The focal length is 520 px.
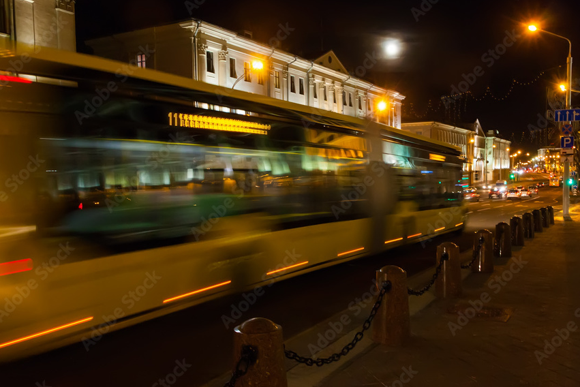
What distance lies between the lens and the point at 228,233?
23.5ft

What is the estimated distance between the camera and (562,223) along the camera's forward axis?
22.3 metres

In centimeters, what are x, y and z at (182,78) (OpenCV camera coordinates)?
(-143, -154, 700)

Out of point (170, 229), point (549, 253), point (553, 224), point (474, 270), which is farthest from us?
point (553, 224)

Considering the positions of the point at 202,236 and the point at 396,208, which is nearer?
the point at 202,236

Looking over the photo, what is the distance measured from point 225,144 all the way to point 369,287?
433 centimetres

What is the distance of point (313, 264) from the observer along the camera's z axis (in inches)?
357

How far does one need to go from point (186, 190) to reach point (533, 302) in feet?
18.0

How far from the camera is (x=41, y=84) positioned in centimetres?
503

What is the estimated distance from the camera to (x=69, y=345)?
6.33m

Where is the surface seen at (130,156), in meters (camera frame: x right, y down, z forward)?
(-1.78, -0.41, 5.84)

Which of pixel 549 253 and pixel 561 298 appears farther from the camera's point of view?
pixel 549 253

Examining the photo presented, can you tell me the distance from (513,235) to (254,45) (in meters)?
31.0

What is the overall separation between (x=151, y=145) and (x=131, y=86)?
694 mm

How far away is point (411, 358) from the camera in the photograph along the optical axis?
553cm

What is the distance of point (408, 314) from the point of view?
606 centimetres

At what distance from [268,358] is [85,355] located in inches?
124

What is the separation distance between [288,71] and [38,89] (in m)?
42.1

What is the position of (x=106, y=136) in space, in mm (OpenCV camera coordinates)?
(-1960, -608, 5599)

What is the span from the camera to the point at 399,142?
12348 millimetres

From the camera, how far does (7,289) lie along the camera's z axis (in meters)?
4.67

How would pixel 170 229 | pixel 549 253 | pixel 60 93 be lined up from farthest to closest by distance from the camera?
1. pixel 549 253
2. pixel 170 229
3. pixel 60 93

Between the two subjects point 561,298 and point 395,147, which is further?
point 395,147
